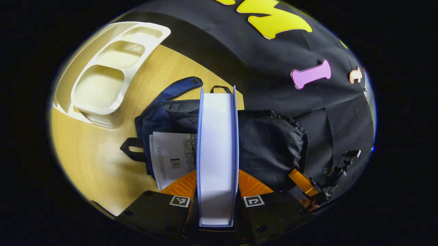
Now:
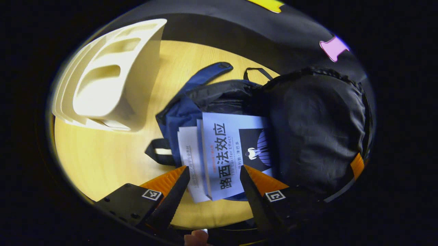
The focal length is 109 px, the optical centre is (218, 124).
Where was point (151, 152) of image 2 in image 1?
[125, 149]
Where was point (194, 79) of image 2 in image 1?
[169, 90]
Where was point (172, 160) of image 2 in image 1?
[143, 157]
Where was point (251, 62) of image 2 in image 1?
[220, 80]
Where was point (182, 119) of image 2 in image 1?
[155, 124]
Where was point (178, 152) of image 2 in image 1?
[149, 151]
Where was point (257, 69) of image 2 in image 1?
[222, 87]
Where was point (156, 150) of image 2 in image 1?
[130, 147]
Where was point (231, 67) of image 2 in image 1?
[201, 84]
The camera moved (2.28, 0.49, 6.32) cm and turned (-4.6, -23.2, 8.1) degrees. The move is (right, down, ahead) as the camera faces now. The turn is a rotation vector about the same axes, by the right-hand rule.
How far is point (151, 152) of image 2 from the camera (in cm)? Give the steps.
Same point in image 1: (125, 149)
Lens distortion: too large to triangulate
Depth ≈ 18.5 cm
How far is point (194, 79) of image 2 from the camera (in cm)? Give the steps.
Same point in image 1: (169, 90)
Lens distortion: too large to triangulate
Depth ≈ 27.3 cm
